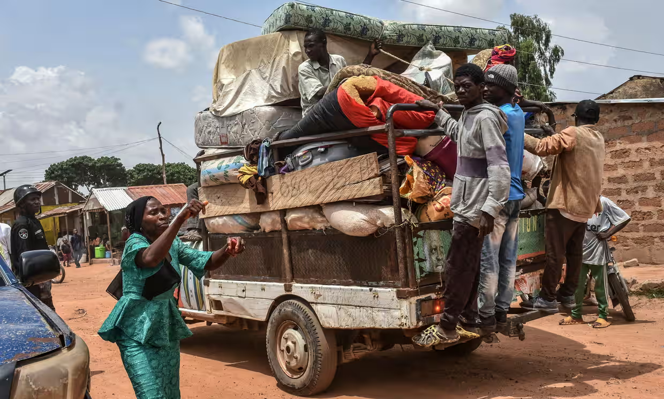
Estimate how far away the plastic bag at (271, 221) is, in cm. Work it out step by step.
Edge pixels: (258, 222), (280, 222)
Real span: about 19.2 cm
Span in the image = 280 - 258 = 22 px
Focal length: about 580 px
Depth = focal length * real span / span in the image = 580 * 19.2 / 22 = 506.2 cm
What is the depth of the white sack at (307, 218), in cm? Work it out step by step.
Edge pixels: (285, 219), (325, 218)
Real span: about 33.6 cm
Span in the image = sqrt((325 - 285)^2 + (219 - 218)^2) = 40 px
Depth = focal length * real span / span in the image = 580 * 33.6 / 40 = 487.2 cm
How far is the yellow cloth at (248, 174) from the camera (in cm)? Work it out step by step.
Edge pixels: (238, 179), (256, 165)
Real span: about 20.9 cm
Span in the image = sqrt((256 - 238)^2 + (179 - 165)^2) = 23 px
Depth = focal length * real span / span in the image = 580 * 20.9 / 23 = 527.0 cm
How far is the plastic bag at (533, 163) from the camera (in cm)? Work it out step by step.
Edge pixels: (525, 149), (525, 180)
Real span: about 26.0 cm
Span in the image = 180 - 149 = 31 px
Depth = focal length * real span / span in the image = 580 * 26.0 / 31 = 486.5 cm
